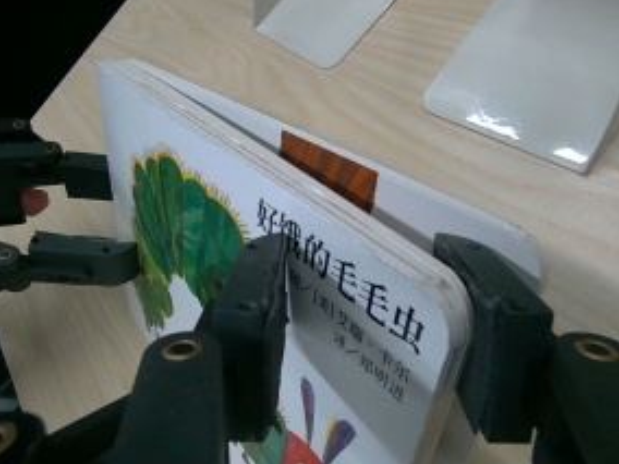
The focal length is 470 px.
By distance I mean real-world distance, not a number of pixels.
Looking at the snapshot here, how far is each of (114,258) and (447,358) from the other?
15.6 cm

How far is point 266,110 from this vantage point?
282 mm

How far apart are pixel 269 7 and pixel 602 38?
206mm

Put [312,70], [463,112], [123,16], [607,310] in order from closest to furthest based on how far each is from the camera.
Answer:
[607,310] < [463,112] < [312,70] < [123,16]

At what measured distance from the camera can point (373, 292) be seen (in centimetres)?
8.6

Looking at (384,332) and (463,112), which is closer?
(384,332)

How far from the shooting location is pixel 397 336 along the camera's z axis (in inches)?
3.25

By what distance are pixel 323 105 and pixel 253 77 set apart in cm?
6.6

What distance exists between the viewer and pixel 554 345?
0.071 m

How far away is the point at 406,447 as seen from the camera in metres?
0.085

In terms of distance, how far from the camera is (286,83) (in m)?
0.282

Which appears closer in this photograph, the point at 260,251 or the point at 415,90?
the point at 260,251

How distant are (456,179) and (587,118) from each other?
0.054 metres

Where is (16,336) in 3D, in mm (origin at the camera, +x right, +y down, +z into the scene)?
(-198, 71, 319)

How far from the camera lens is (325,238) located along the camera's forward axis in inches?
3.68

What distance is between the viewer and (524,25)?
0.214 meters

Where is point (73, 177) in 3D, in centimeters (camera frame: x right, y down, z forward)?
(-11.2, -2.6, 22.5)
